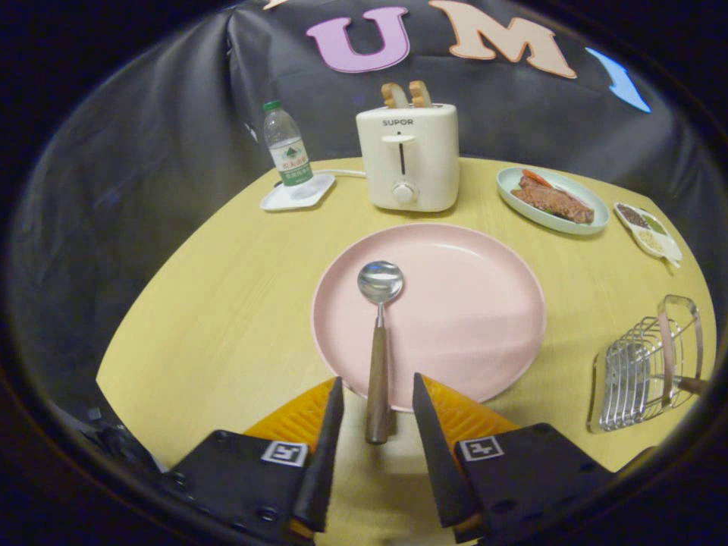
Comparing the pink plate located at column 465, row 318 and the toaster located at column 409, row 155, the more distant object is the toaster.
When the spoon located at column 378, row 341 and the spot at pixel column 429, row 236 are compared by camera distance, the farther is the spot at pixel column 429, row 236.
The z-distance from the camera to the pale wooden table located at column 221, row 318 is 26.0cm.
